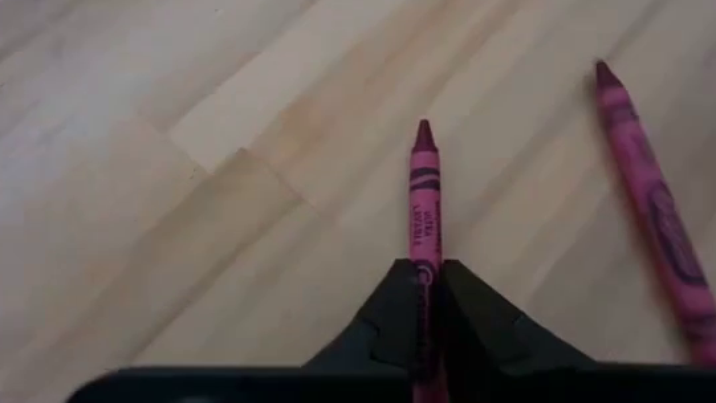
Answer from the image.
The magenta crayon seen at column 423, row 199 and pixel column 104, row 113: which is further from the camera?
Pixel column 104, row 113.
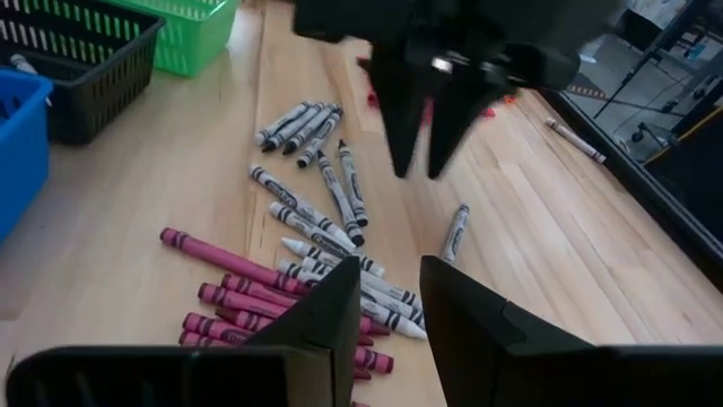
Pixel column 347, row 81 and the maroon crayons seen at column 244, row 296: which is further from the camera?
Pixel column 347, row 81.
